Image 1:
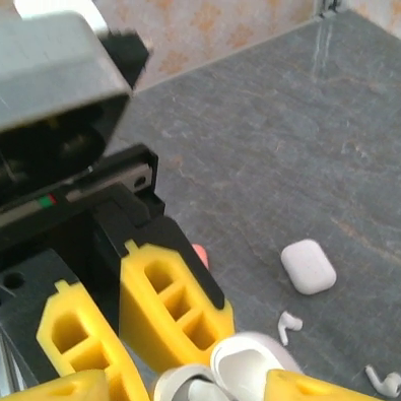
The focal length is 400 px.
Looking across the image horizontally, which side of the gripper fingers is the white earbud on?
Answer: right
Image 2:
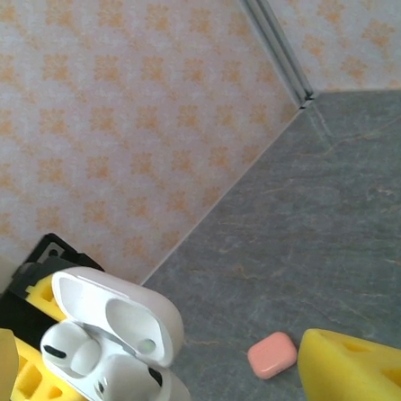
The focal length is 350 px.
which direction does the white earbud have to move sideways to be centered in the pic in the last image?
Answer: right
